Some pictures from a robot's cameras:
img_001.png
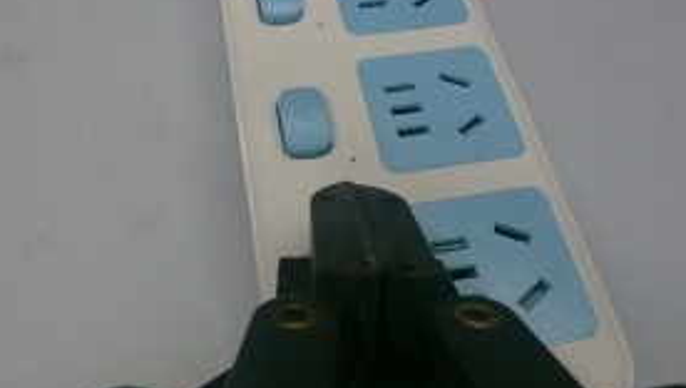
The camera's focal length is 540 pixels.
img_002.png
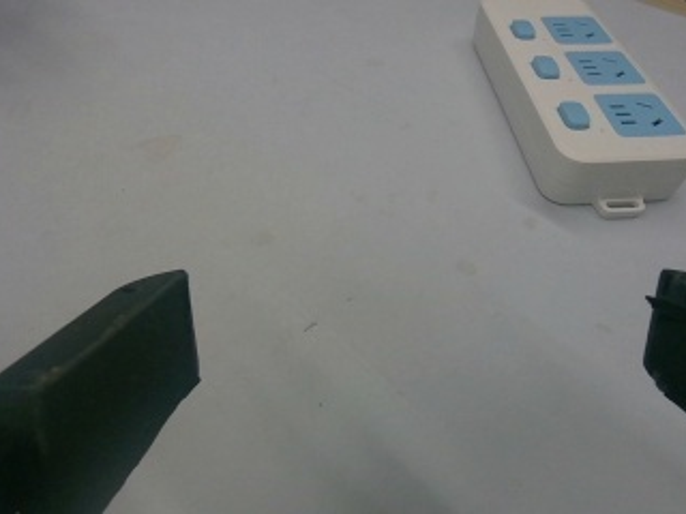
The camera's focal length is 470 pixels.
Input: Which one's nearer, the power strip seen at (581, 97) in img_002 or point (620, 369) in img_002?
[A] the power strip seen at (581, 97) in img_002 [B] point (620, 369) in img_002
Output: B
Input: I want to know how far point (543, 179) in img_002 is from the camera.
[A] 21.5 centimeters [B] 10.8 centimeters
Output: A
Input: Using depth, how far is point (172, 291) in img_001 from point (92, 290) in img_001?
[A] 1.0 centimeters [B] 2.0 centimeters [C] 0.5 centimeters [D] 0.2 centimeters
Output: B
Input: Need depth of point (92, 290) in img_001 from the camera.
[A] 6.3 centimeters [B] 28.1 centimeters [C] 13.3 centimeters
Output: C
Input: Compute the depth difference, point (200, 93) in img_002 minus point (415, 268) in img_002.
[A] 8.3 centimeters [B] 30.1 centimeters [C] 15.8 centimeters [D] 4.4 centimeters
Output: A
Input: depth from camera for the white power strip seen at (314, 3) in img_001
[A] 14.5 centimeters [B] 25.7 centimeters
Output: A
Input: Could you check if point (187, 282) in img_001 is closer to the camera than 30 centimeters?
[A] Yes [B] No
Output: A
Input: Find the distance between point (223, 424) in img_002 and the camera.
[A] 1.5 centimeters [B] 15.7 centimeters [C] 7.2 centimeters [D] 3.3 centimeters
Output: B
